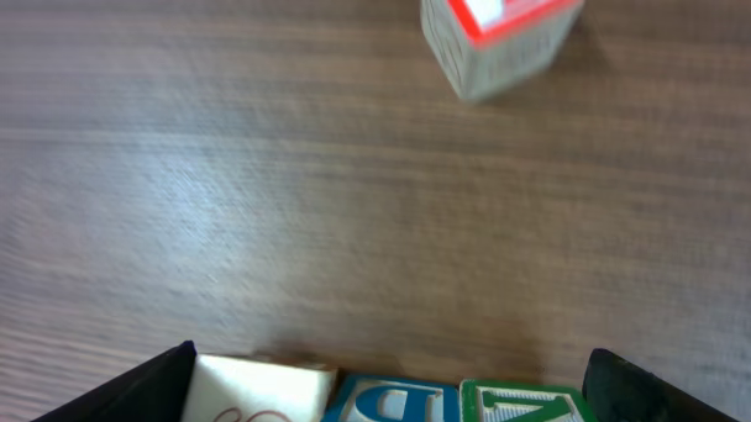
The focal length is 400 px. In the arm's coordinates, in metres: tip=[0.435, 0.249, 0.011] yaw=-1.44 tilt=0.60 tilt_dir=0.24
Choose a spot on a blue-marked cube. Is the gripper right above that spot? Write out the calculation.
Blue-marked cube: at (385, 409)
Where the gripper would land: (396, 353)
Gap right in the image: about -0.001 m
Gap up in the image: about -0.008 m
Image right, in the arm's axes = (cos(yaw), sin(yaw)) = (cos(-1.44), sin(-1.44)) = (0.130, -0.991)
Image up, in the arm's axes = (-sin(yaw), cos(yaw)) = (0.991, 0.130)
Move = gap right * image right + gap up * image up = -0.001 * (0.130, -0.991) + (-0.008) * (0.991, 0.130) = (-0.008, 0.000) m
Goal = tip + move = (0.435, 0.249) + (-0.008, 0.000) = (0.427, 0.249) m
Length of the move = sqrt((-0.008)^2 + 0.000^2) = 0.008 m
Lined up (within 0.02 m)? 0.008 < 0.02, so yes
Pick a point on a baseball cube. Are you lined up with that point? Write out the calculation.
Baseball cube: at (495, 38)
Where the gripper would land: (396, 353)
Gap right in the image: about 0.025 m
Gap up in the image: about 0.078 m
Image right, in the arm's axes = (cos(yaw), sin(yaw)) = (cos(-1.44), sin(-1.44)) = (0.130, -0.991)
Image up, in the arm's axes = (-sin(yaw), cos(yaw)) = (0.991, 0.130)
Move = gap right * image right + gap up * image up = 0.025 * (0.130, -0.991) + 0.078 * (0.991, 0.130) = (0.081, -0.015) m
Goal = tip + move = (0.435, 0.249) + (0.081, -0.015) = (0.516, 0.234) m
Length of the move = sqrt(0.081^2 + (-0.015)^2) = 0.082 m
Lined up (within 0.02 m)? 0.082 >= 0.02, so no
